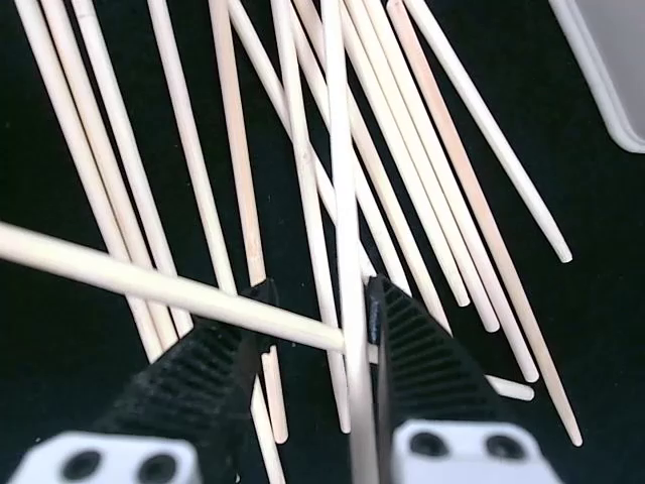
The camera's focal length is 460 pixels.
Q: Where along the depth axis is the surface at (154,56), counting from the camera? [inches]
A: 6.0 in
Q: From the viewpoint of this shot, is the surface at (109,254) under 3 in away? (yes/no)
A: No
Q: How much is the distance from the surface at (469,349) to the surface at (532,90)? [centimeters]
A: 10.2 cm
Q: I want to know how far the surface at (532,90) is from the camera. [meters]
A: 0.172 m
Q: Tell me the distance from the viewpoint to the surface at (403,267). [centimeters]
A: 17.4 cm
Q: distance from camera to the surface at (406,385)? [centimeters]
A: 9.2 cm
